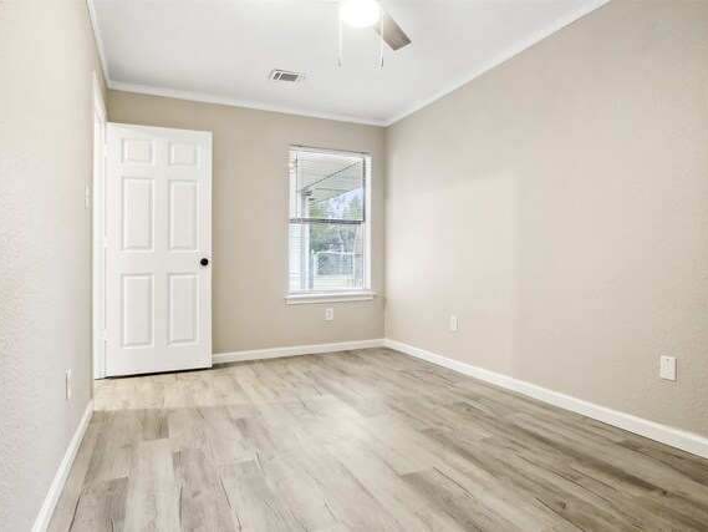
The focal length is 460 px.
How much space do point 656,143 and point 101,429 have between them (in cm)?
332

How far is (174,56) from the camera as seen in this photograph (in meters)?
3.33

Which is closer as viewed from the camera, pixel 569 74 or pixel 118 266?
pixel 569 74

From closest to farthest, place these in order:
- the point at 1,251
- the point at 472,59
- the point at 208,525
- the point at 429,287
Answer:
1. the point at 1,251
2. the point at 208,525
3. the point at 472,59
4. the point at 429,287

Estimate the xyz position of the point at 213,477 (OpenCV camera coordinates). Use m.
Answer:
(-0.60, 0.91, 1.97)

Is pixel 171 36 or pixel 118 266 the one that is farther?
pixel 118 266

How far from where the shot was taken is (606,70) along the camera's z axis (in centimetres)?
260

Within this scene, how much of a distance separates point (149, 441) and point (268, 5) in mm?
2492

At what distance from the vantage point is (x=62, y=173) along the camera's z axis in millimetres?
1927

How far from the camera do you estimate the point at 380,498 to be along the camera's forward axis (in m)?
1.80

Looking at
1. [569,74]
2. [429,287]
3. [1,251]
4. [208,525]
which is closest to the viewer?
[1,251]

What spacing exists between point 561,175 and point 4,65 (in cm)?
278

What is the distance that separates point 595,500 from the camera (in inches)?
70.0

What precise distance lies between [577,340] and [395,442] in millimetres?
1302

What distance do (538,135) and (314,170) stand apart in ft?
7.44

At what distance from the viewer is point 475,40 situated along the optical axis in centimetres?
308

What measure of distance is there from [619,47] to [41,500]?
3.36 metres

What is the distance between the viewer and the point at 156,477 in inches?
77.6

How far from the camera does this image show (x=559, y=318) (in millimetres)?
2898

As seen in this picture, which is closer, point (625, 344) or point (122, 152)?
point (625, 344)

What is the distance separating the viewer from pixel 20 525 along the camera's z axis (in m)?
1.32

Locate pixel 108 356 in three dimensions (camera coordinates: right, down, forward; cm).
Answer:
(-195, 72, 364)

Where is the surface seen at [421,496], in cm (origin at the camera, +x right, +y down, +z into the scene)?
(27, 91, 182)
